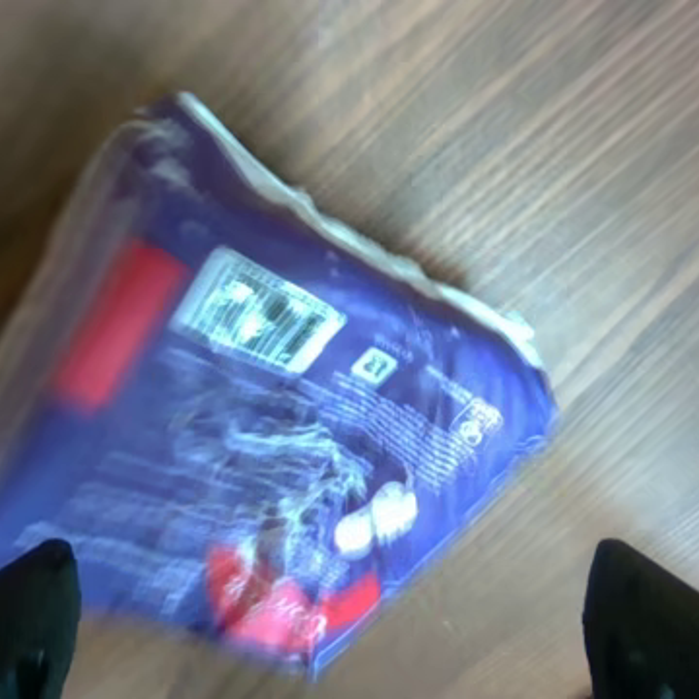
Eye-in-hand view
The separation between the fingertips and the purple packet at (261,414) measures 50 mm.
